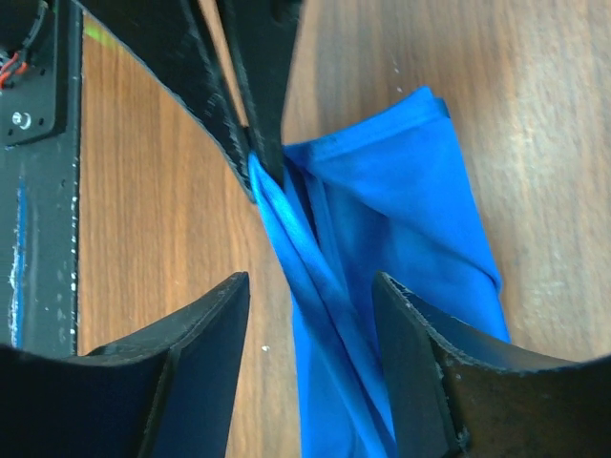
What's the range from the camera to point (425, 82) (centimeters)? 17.6 cm
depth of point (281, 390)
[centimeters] 19.4 cm
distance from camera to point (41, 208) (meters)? 0.287 m
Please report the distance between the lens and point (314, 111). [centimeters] 19.9 cm
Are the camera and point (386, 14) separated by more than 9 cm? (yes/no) yes
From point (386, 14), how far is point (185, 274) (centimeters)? 18.0 cm
